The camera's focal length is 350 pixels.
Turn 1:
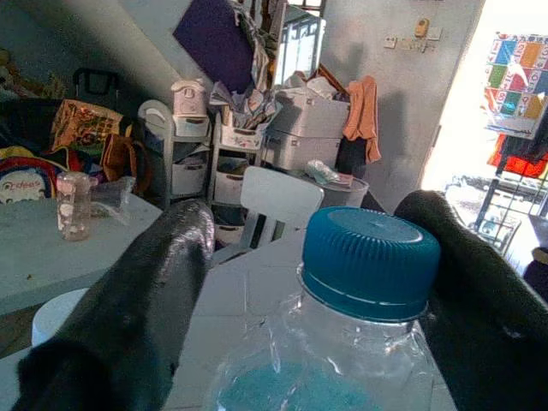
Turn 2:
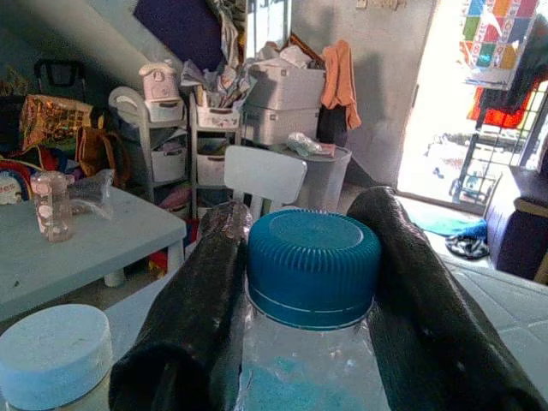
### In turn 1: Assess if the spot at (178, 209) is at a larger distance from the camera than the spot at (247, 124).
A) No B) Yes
A) No

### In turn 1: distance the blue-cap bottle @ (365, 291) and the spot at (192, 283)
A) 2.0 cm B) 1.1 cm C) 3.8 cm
C) 3.8 cm

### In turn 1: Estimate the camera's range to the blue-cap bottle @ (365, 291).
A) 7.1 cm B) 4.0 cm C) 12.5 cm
A) 7.1 cm

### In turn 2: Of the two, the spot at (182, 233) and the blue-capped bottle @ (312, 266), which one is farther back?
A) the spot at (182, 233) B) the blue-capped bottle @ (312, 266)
A) the spot at (182, 233)

